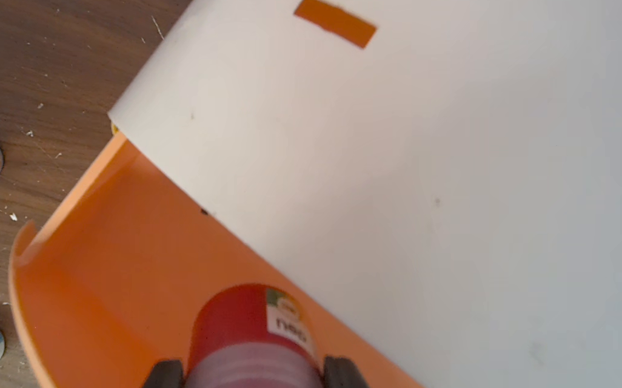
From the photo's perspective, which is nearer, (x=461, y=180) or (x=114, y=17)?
(x=461, y=180)

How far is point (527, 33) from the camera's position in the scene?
120mm

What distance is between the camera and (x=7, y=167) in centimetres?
30.7

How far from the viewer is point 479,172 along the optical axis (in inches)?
4.47

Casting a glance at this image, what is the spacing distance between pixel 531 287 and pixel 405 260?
1.21 inches

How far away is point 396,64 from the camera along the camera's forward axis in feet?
0.378

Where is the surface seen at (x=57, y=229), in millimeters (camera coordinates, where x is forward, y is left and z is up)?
(138, 93, -13)

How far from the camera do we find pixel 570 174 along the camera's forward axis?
4.66 inches

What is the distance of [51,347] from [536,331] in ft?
0.435

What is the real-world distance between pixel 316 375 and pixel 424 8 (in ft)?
0.311

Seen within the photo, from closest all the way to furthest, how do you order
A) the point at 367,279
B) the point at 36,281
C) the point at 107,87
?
the point at 367,279 → the point at 36,281 → the point at 107,87

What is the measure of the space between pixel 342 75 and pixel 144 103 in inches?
2.52

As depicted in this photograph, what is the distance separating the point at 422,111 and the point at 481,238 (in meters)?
0.033

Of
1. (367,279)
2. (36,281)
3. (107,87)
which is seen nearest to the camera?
(367,279)

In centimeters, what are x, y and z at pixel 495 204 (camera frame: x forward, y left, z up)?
(11.4, -4.5, -0.2)

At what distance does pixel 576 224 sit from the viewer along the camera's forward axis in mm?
117

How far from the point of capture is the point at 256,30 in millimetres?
121

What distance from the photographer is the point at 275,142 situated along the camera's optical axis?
0.366 ft

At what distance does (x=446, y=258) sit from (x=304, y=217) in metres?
0.035

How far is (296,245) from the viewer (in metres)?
0.106

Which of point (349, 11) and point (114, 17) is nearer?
point (349, 11)

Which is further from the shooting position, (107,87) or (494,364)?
(107,87)

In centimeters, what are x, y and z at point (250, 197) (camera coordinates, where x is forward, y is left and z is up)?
(10.9, 1.7, -0.1)
